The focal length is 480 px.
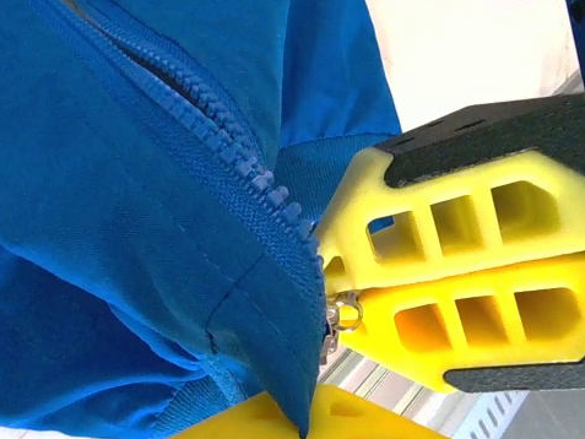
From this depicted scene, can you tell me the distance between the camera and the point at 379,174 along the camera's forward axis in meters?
0.093

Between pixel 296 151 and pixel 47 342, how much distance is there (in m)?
0.147

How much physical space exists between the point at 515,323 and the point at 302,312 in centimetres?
4.2

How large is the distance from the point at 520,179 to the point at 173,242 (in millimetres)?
69

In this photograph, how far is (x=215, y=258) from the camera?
0.320 feet

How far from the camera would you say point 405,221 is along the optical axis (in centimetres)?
9.8

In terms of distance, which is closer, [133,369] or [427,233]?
[427,233]

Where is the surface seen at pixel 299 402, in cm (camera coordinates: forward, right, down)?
(8.0, 0.1, 3.1)

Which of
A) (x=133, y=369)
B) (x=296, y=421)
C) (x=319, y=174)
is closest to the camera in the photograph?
(x=296, y=421)

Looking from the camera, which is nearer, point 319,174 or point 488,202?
point 488,202

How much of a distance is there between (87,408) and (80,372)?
0.018 m

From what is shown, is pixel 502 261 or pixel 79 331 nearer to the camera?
pixel 502 261

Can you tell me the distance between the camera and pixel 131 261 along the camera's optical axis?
0.108m

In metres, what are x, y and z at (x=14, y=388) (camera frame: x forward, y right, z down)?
(0.178, -0.104, 0.063)

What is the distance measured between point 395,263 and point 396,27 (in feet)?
0.878

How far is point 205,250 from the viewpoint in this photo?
99 millimetres

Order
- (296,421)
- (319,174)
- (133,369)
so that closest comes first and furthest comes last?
(296,421)
(133,369)
(319,174)

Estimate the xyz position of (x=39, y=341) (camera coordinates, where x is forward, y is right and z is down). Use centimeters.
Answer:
(18.4, -9.7, 4.7)

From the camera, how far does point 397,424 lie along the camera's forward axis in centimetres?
7.4

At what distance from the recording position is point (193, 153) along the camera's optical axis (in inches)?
4.06

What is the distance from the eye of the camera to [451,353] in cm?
9.8

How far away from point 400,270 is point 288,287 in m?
0.023

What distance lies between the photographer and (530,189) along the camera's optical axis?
0.290ft
